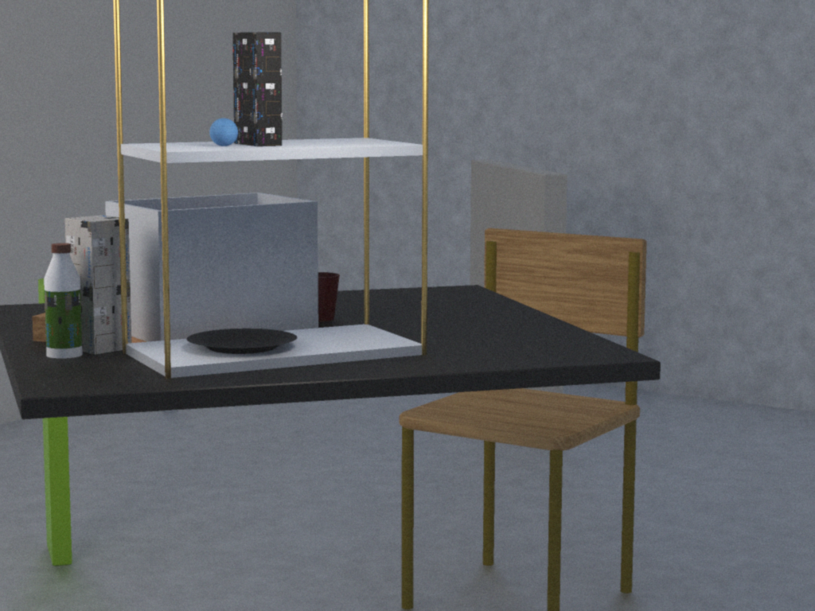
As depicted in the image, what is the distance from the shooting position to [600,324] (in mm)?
3826

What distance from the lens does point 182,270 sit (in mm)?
2634

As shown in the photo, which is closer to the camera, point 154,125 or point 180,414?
point 180,414

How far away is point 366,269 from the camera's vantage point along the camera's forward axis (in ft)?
8.971

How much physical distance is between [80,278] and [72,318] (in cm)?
7.2

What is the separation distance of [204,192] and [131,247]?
372.3 centimetres

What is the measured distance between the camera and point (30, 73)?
5543mm

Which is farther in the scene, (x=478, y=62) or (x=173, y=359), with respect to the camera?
(x=478, y=62)

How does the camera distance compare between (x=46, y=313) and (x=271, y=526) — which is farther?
(x=271, y=526)

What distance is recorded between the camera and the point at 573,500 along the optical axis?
183.33 inches

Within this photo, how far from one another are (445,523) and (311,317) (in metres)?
1.758

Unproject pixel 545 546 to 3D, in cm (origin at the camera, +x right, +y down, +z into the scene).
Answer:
(36.0, 63.0, 422.7)

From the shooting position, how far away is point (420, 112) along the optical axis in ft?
21.378

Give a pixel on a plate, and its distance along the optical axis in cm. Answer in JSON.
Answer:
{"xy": [242, 340], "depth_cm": 257.9}

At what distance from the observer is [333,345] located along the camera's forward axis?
2555 millimetres

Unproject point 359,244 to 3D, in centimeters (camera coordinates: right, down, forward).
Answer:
(-20.1, -25.4, 676.3)

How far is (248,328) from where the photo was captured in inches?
102.90

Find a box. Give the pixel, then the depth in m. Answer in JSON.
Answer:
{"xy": [257, 88], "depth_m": 2.445}

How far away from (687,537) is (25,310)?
6.759ft
